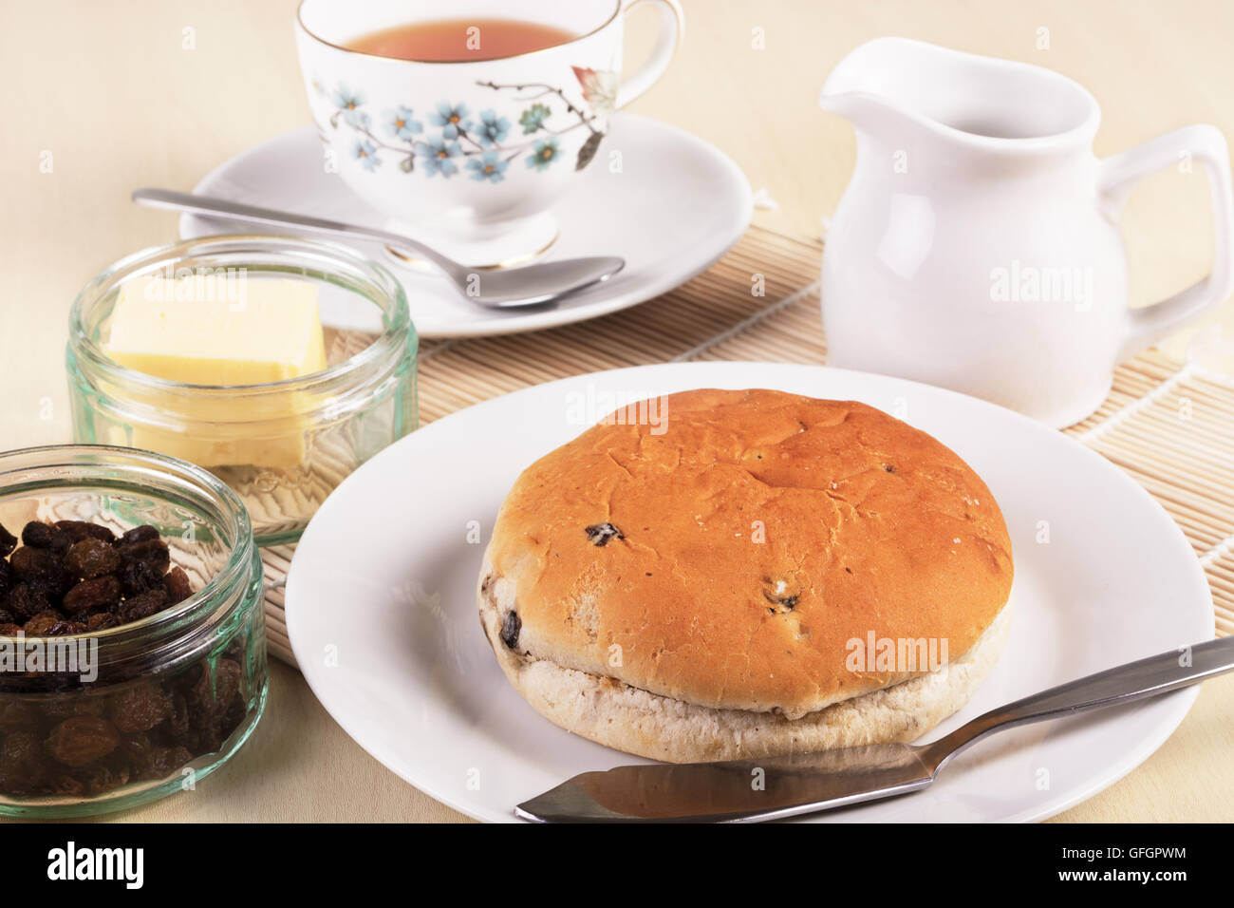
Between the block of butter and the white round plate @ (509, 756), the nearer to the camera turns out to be the white round plate.
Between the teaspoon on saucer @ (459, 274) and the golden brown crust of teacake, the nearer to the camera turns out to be the golden brown crust of teacake.
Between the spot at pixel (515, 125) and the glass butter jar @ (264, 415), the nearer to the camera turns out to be the glass butter jar @ (264, 415).
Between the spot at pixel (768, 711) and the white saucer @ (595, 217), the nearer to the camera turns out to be the spot at pixel (768, 711).
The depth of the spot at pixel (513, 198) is 20.4 in.
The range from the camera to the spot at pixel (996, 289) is 17.9 in.
